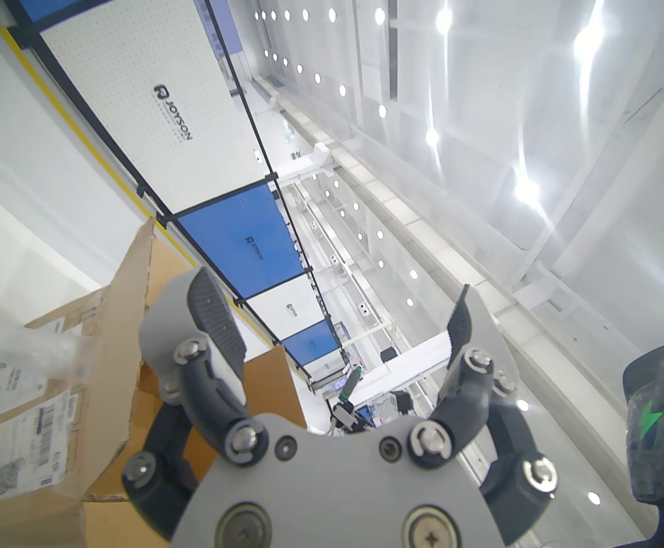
Of the spot at pixel (109, 526) and the spot at pixel (151, 155), the camera is farther from the spot at pixel (151, 155).
Of the spot at pixel (209, 249) and the spot at pixel (562, 509), the camera is farther from the spot at pixel (562, 509).
Of the spot at pixel (484, 82) and the spot at pixel (484, 167), the camera is farther from the spot at pixel (484, 167).
The distance from the camera to the spot at pixel (287, 501) is 5 centimetres.
Between the spot at pixel (484, 82) and the spot at pixel (484, 167), the distance is 139 centimetres.
Measured in 3D, the distance from the spot at pixel (109, 526) to the spot at pixel (151, 155) is 255 centimetres.
In the real scene, the spot at pixel (209, 249) and the spot at pixel (287, 501) are separated by 310 centimetres, point to point.
